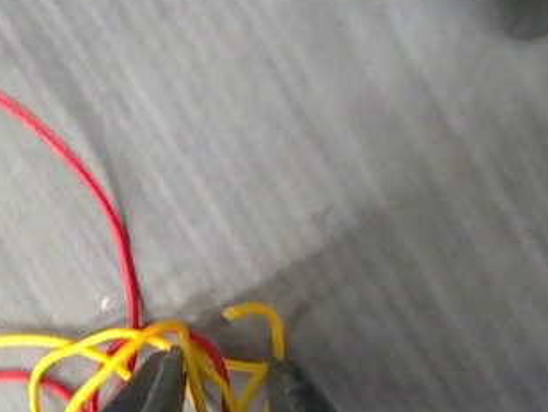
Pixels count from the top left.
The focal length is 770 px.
* **the spot at pixel <34, 25> depth:** 15.3 centimeters
* **the spot at pixel <247, 276> camera range:** 14.8 centimeters
* **distance from the spot at pixel <405, 71> to the spot at pixel <34, 25>:** 7.3 centimeters
* **nearest pick (the spot at pixel <125, 224>, the spot at pixel <454, 203>):** the spot at pixel <454, 203>
* **depth of the spot at pixel <282, 338>:** 14.8 centimeters
